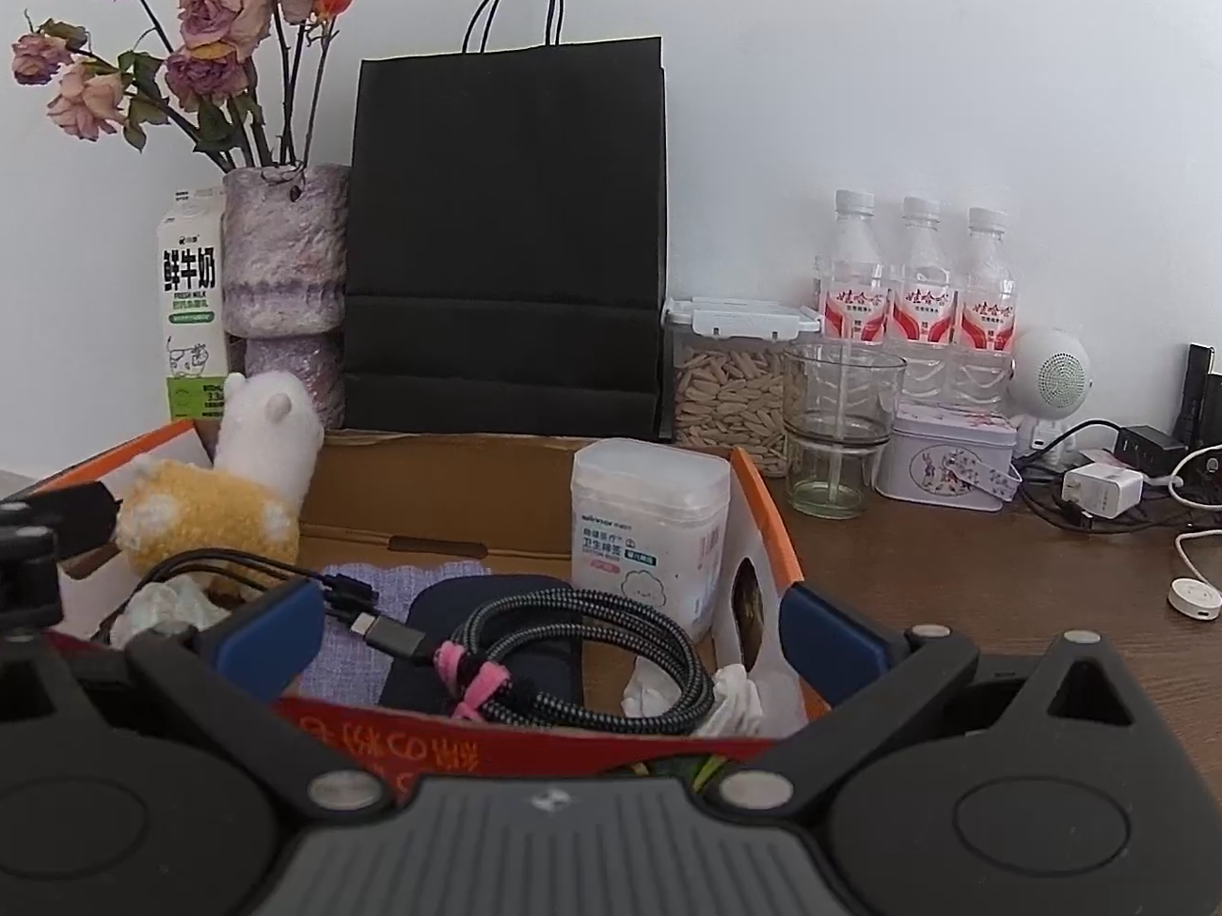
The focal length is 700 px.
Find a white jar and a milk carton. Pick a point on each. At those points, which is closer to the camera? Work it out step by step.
White jar: at (648, 506), depth ≈ 28.2 cm
Milk carton: at (188, 234), depth ≈ 58.3 cm
Comparison: 28.2 < 58.3
Closer: white jar
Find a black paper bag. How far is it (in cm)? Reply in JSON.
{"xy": [507, 188], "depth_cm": 50.0}
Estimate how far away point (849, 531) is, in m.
0.420
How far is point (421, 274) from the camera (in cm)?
52.8
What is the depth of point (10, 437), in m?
0.843
